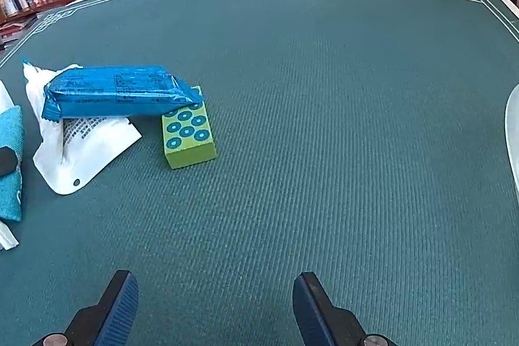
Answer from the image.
- Nudging the blue wrapper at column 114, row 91 so it sits further from the image's vertical centre line means moving it which way, right or left?
- Left
- Should a centred tool travel away from or towards the left side of the frame to grab the blue wrapper?
- Towards
